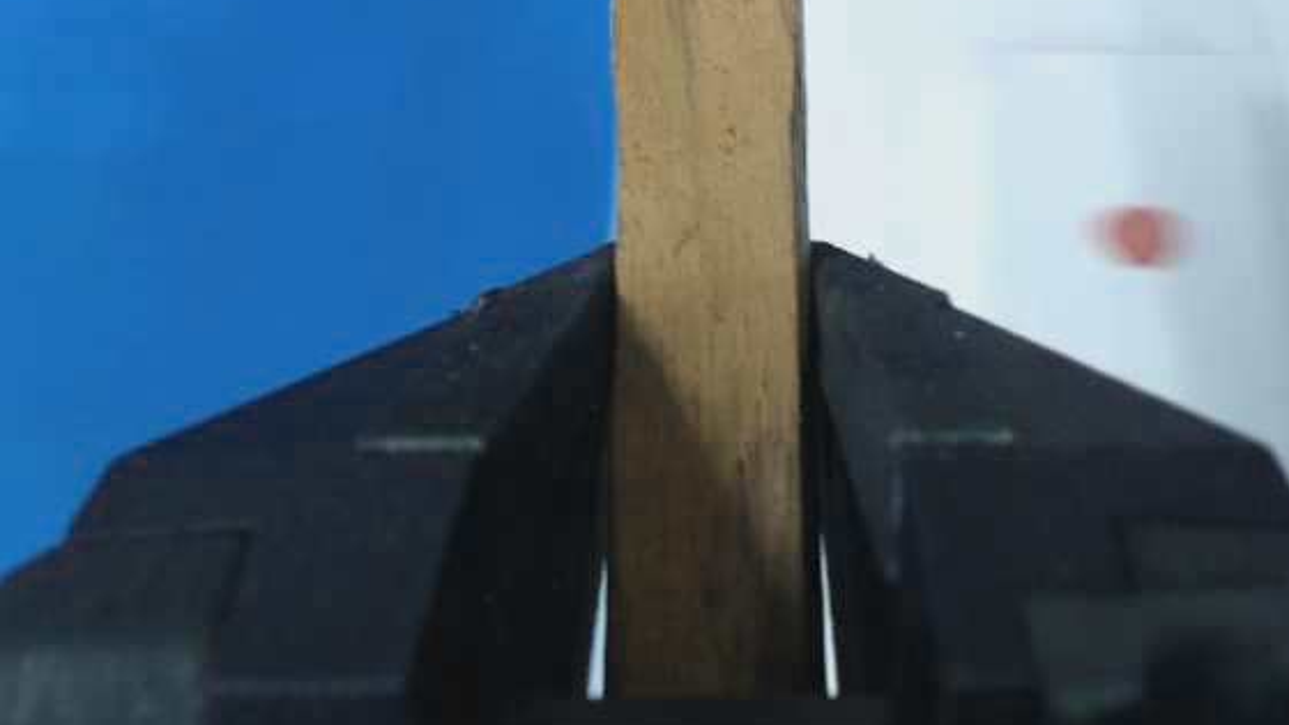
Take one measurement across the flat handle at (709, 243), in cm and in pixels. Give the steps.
True span ≈ 1.7 cm
Endpoints: (617, 246), (804, 241)
Span in pixels = √((804 - 617)² + (246 - 241)²) = 187 px
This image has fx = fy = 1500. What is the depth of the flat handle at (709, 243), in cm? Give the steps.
Distance = focal length × true span / span in pixels = 1500 × 1.7 / 187 = 13.6 cm
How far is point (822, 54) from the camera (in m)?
0.364
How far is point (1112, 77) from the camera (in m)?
0.336
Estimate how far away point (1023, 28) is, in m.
0.365
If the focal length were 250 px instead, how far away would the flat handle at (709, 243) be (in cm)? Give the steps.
Distance = focal length × true span / span in pixels = 250 × 1.7 / 187 = 2.3 cm
